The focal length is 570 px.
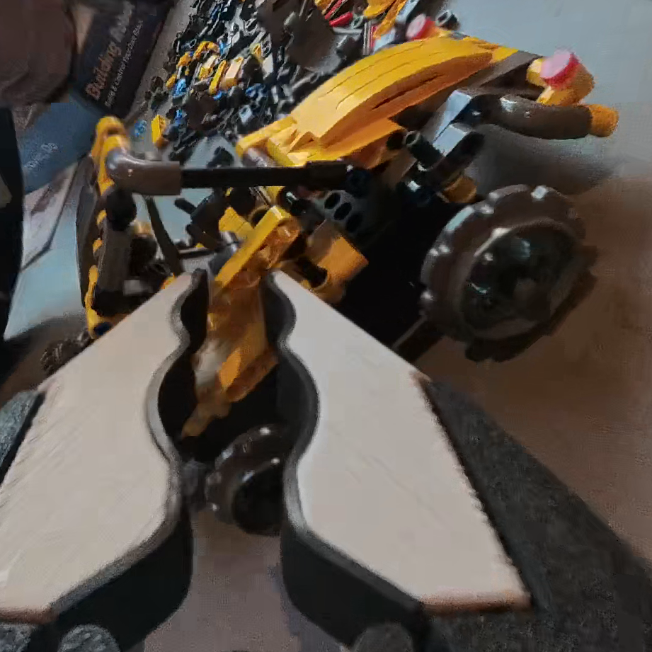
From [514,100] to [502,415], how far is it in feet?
0.253

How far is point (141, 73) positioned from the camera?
51.3cm

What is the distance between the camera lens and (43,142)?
1.713 feet

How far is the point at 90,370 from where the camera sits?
3.68 inches

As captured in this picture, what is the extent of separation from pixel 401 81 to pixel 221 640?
17.0 cm

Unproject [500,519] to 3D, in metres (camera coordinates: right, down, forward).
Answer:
(0.021, 0.025, 0.078)

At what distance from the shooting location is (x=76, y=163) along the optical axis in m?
0.543

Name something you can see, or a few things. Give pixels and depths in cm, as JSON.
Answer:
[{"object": "large toothed black wheel", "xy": [507, 272], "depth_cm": 13.7}]

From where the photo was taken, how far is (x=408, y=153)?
15.3 centimetres

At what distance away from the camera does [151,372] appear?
0.312 feet

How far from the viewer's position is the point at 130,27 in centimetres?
50.7

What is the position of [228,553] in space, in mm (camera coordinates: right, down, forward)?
(-34, 76, 187)

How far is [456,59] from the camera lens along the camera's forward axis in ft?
0.522
